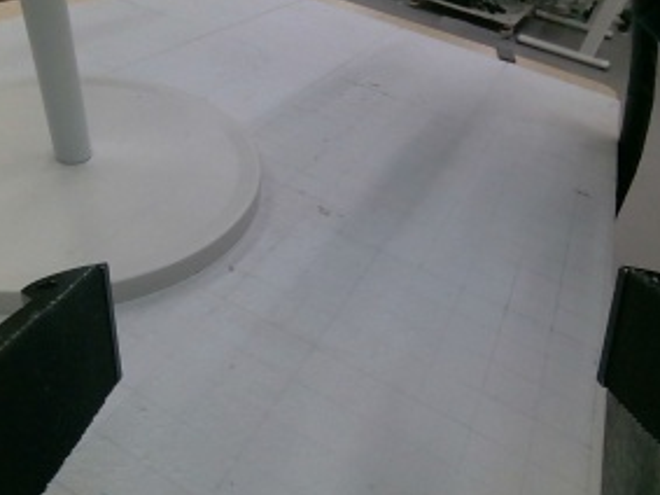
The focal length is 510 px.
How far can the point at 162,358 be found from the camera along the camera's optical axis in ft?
0.656

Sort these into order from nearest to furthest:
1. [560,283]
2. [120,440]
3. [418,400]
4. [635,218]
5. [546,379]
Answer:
[120,440]
[418,400]
[546,379]
[560,283]
[635,218]

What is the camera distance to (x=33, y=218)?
9.11 inches

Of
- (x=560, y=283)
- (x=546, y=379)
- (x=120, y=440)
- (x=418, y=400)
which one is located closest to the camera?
(x=120, y=440)

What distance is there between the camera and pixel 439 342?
23.7 centimetres

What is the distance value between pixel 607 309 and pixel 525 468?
0.122 metres

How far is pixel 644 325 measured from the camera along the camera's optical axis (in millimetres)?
77

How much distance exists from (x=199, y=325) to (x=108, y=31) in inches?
13.62

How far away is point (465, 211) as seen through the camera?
1.065 feet

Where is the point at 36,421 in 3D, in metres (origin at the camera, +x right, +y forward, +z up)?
(-0.042, 0.069, -0.025)

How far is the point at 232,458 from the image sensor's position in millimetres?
175

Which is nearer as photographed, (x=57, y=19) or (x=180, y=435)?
(x=180, y=435)

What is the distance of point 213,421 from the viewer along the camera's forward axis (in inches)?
7.26

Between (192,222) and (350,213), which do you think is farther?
(350,213)

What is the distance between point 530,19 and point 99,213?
3459 millimetres

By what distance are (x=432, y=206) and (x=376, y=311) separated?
10.6 cm

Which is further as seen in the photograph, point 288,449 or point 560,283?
point 560,283

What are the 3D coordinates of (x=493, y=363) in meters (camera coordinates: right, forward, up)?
(0.074, 0.233, -0.053)

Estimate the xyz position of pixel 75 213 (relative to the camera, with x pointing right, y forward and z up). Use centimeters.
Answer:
(-12.3, 23.9, 1.6)

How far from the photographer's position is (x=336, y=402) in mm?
201

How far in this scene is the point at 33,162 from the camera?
26.3 centimetres

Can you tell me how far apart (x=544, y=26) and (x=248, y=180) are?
3.295m

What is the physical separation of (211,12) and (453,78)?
259 millimetres
